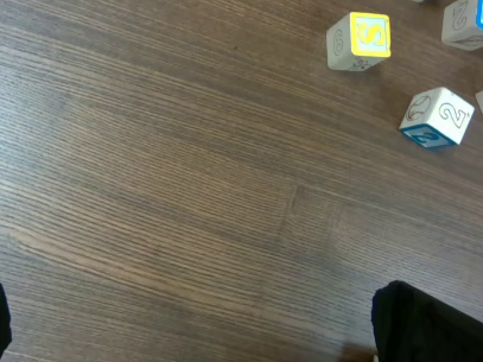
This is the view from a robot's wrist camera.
fingers-to-blue-faced cube at [477, 21] vertical offset, tool frame	up 45 mm
the cream cube at [438, 115] left or right of hand	right
depth at the blue-faced cube at [477, 21]	272 mm
